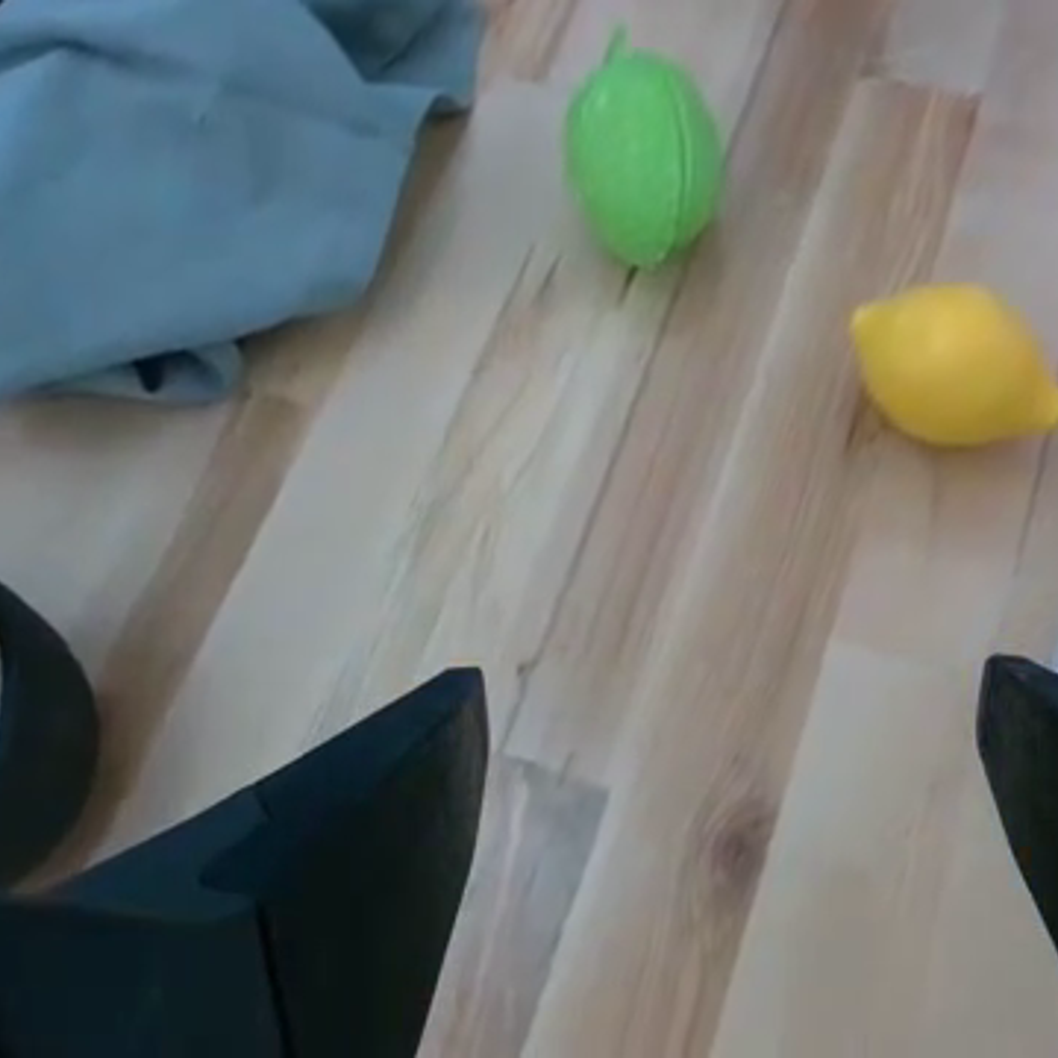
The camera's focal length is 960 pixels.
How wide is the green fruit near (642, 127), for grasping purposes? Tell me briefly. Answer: 2.2 in
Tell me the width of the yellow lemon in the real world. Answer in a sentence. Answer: My estimate is 1.7 in.
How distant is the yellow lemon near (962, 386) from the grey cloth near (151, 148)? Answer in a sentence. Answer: That's roughly 9.9 in.
